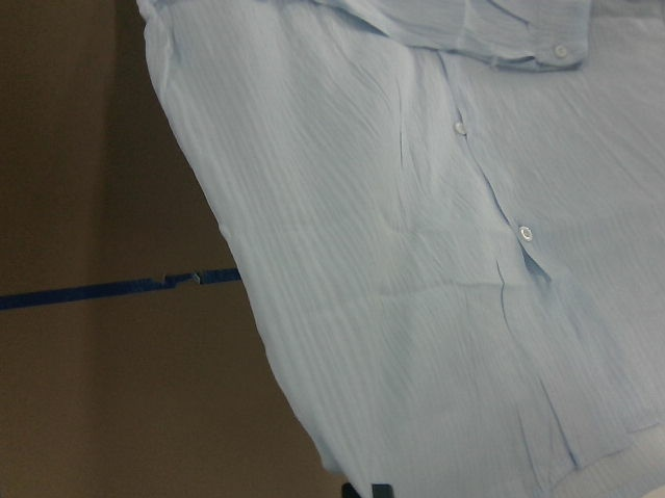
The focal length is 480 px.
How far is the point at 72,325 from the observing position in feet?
1.159

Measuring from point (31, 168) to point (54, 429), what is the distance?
0.189 meters

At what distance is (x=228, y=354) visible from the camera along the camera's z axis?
388mm

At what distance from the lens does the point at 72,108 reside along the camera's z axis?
1.150 feet

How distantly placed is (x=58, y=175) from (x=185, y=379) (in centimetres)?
17.9

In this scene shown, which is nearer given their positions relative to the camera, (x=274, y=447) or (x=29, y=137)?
(x=29, y=137)

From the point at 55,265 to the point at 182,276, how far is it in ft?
0.289

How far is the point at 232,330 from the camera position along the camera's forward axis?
38.9 cm

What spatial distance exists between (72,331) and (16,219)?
0.289ft

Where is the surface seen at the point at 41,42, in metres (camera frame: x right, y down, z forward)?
(-0.207, -0.147, 0.343)

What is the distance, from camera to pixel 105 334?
1.181ft

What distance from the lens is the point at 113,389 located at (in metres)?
0.362

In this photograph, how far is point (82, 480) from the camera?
35.6 cm

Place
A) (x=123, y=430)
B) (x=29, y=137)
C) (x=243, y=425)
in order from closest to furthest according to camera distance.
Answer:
(x=29, y=137) < (x=123, y=430) < (x=243, y=425)

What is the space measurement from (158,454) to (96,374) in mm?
79

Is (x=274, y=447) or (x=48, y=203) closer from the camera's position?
(x=48, y=203)

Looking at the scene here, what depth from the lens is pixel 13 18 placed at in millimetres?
337

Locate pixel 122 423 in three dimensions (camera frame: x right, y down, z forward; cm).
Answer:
(-15.9, 13.2, 36.4)

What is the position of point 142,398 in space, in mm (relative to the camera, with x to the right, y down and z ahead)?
(-145, 114, 368)

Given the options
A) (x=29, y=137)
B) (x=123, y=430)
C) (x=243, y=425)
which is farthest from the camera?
(x=243, y=425)

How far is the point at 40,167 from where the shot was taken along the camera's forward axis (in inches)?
13.57

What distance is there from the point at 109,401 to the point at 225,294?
11.5cm

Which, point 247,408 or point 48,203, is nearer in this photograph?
point 48,203
